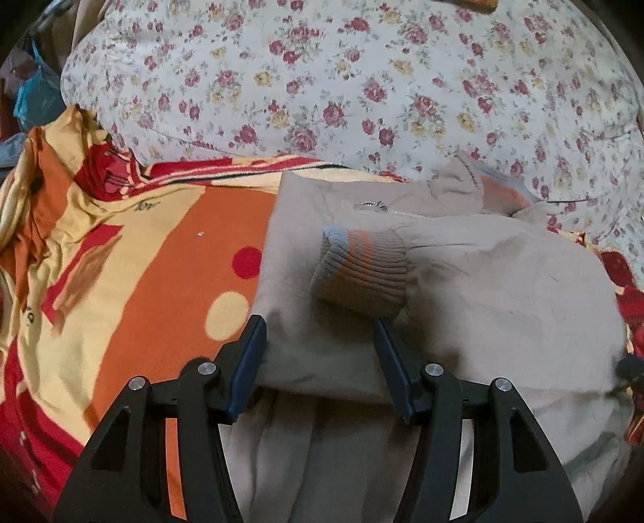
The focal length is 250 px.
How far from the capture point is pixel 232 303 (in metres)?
0.173

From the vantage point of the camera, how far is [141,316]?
156mm

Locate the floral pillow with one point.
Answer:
[341, 89]

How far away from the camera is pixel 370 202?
0.781ft

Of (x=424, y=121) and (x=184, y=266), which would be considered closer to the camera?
(x=184, y=266)

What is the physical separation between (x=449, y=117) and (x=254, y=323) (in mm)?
310

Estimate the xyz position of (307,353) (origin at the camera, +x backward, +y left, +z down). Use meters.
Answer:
(-0.120, 0.006, 0.045)

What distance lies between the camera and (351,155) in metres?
0.280

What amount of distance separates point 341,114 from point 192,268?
0.770 ft

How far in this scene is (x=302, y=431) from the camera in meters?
0.104

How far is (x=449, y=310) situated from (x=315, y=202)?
15.2cm

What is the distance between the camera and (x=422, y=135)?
25.4 cm

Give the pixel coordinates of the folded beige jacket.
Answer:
(463, 281)

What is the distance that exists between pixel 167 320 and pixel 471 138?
0.375 metres

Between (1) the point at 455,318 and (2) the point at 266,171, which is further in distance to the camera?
(2) the point at 266,171

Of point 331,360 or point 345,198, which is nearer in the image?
point 331,360

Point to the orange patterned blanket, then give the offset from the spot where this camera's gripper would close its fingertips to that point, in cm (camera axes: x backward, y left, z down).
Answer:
(161, 262), offset (-6.2, 14.2, -3.7)

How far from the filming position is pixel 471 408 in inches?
2.42

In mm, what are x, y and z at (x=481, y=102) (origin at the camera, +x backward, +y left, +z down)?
(-222, -214, -213)

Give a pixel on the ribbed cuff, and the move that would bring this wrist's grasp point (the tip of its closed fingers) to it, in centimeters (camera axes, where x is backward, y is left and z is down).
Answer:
[362,269], offset (0.3, -2.3, -3.2)

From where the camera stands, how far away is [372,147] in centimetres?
27.1
